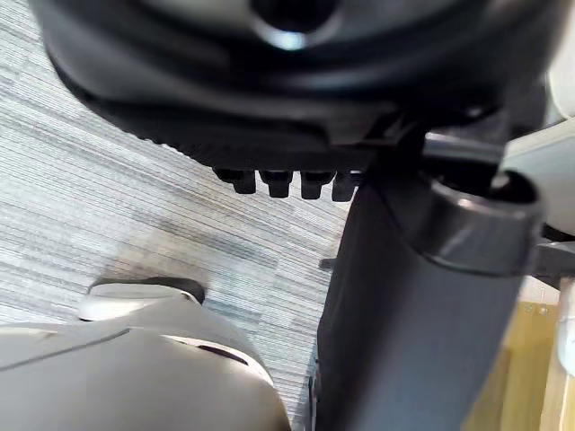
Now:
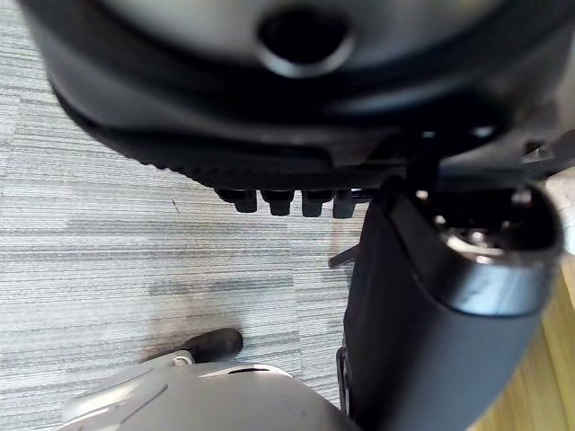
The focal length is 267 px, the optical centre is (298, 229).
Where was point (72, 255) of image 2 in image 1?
[71, 147]
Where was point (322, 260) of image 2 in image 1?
[315, 258]
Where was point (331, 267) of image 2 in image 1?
[320, 267]
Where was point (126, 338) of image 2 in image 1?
[92, 249]
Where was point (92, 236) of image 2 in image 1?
[98, 136]
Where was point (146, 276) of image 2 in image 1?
[136, 198]
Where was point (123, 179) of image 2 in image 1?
hidden
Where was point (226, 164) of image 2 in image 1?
on the gripper
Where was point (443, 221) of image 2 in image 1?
moved
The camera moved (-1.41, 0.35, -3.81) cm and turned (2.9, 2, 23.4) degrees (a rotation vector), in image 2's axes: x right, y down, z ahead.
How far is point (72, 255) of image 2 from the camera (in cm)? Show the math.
Same point in image 1: (71, 147)
Lens distortion: small
With the camera's turn undone = (71, 147) rotated by (-2.9, -2, -23.4) degrees = (44, 260)
Shift in x = 44 - 72 = -28 px
Pixels from centre = 44 - 298 = -254 px
Depth = (focal length * move right - pixels from centre * move ahead) / shift = (267 * (-1.41) - (-254) * (-3.81)) / (-28) = (-376.47 - 967.74) / (-28) = -1344.21 / (-28) = 48.0 cm
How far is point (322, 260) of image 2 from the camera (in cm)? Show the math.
Same point in image 1: (315, 258)
Lens distortion: small
With the camera's turn undone = (315, 258) rotated by (-2.9, -2, -23.4) degrees = (319, 264)
Shift in y = 264 - 260 = 4 px, too small to triangulate
Estimated depth ≈ 63.9 cm
